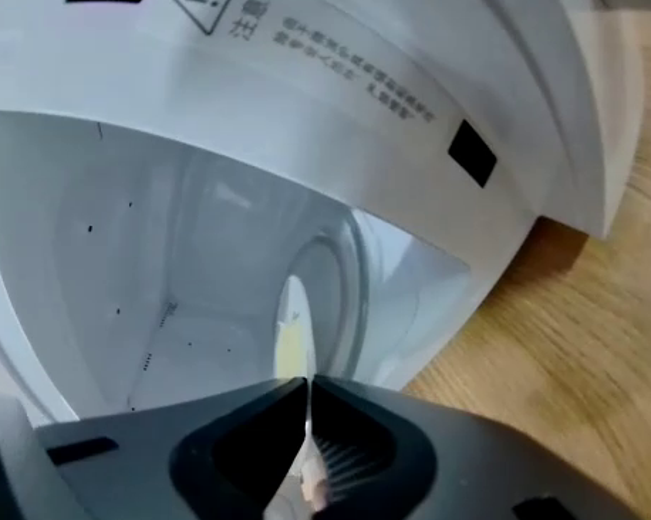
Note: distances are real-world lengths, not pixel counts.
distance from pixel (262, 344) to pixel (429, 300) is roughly 0.28 meters
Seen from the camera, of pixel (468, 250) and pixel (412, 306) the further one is pixel (412, 306).
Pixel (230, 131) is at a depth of 0.04 meters.
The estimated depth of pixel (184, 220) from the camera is 0.25 meters.
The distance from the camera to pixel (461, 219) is 0.07 meters.
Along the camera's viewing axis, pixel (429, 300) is 0.10 meters out.
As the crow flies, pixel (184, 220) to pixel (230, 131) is 0.27 meters.
